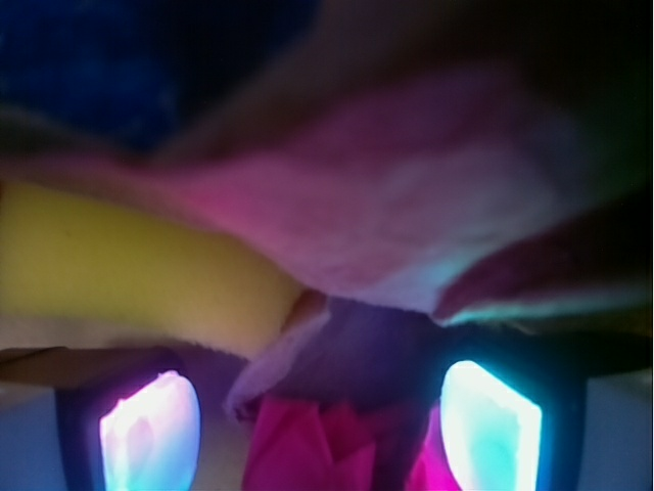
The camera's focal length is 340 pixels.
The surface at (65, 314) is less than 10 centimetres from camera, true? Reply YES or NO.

YES

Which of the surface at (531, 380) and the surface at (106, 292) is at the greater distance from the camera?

My answer is the surface at (106, 292).

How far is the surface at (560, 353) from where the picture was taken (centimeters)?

Maybe 5 centimetres.

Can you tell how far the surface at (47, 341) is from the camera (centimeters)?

I'd estimate 7 centimetres.

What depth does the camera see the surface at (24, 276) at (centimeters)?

It's about 7 centimetres away.

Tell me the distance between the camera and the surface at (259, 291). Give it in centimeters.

Estimated at 7 centimetres.

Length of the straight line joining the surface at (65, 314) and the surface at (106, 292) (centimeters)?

Around 1 centimetre.

